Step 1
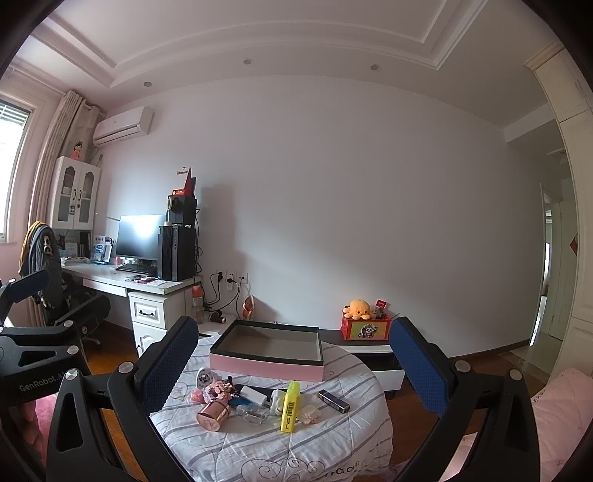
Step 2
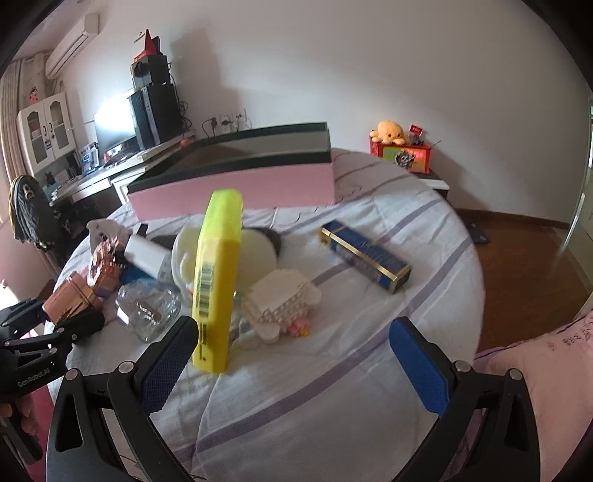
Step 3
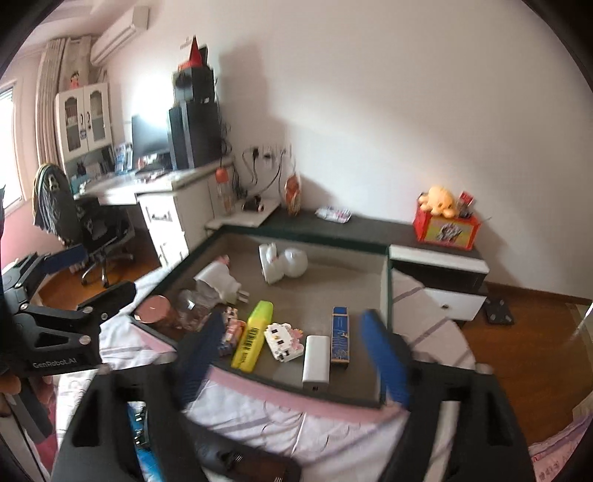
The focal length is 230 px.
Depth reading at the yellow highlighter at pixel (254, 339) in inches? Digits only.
9.2
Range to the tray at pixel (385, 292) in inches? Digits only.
10.3
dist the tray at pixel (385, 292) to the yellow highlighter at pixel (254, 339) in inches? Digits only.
6.5
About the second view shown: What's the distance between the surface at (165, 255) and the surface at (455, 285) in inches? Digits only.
8.2
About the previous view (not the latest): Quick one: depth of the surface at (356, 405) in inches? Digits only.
3.4
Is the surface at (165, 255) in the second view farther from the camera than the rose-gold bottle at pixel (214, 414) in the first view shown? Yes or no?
no
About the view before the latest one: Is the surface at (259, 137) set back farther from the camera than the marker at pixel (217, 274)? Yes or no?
yes
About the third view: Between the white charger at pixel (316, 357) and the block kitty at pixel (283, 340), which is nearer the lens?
white charger
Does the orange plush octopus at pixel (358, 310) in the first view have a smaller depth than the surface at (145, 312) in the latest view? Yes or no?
no
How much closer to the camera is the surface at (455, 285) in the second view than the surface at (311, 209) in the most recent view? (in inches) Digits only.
47.7
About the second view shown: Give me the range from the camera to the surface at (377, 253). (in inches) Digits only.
5.9
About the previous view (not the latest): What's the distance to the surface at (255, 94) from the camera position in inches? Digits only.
42.9
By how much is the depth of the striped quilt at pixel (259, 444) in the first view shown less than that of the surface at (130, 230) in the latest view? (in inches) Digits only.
65.5
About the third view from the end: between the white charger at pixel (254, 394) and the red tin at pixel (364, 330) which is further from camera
red tin
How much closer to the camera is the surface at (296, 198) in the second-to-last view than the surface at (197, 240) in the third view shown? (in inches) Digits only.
35.0
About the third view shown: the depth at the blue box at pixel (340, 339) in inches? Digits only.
9.1
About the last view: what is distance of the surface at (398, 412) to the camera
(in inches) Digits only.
6.5
